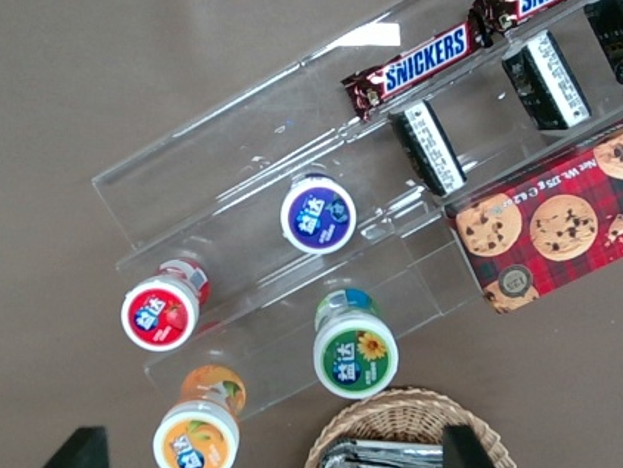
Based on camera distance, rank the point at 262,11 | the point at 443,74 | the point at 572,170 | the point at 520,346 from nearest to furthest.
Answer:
the point at 572,170, the point at 443,74, the point at 262,11, the point at 520,346

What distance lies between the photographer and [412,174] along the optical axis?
568 millimetres

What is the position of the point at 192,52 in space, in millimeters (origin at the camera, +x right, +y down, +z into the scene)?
(-111, -171, 551)

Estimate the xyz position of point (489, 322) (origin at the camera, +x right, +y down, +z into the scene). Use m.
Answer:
(0.182, 0.091, 0.598)

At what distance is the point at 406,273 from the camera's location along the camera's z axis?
50.3 centimetres

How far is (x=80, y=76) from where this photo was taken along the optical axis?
55.4 cm

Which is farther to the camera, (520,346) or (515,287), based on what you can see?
(520,346)

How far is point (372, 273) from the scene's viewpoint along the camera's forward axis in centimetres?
51.5

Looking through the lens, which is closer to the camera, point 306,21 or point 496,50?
point 496,50

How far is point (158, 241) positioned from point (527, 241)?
341mm

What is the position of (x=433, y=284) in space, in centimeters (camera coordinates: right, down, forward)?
(10.8, 4.5, 51.8)

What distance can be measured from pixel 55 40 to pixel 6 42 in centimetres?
4.5

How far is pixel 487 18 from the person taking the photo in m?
0.425

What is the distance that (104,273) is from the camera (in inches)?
23.17

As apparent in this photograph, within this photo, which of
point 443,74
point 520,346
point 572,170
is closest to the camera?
point 572,170

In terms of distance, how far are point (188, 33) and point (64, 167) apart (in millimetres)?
176

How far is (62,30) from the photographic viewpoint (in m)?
0.548

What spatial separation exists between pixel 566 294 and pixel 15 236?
0.551 m

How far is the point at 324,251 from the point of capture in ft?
1.322

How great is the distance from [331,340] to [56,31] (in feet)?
1.298

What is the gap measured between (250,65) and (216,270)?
0.665 feet

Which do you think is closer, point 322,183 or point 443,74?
point 322,183

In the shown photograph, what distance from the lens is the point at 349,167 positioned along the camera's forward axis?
22.52 inches
